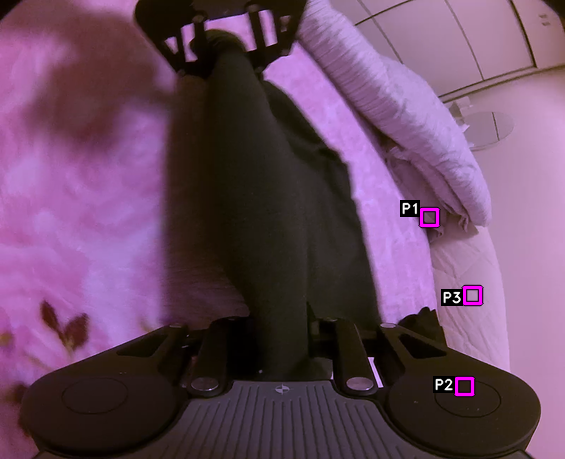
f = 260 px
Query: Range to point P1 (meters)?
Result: 0.839 meters
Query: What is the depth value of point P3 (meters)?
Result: 0.705 meters
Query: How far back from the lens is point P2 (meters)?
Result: 0.046 meters
